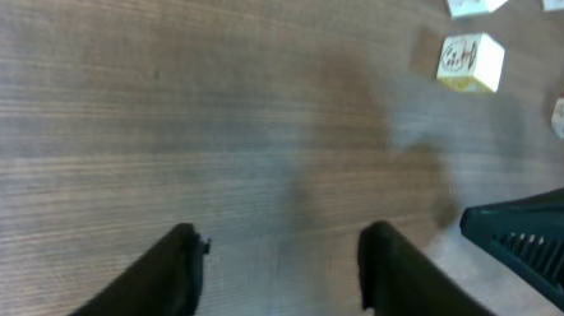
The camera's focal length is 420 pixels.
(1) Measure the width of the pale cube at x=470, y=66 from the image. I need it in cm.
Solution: roughly 4.2 cm
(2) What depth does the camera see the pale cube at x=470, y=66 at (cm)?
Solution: Estimated at 27.1 cm.
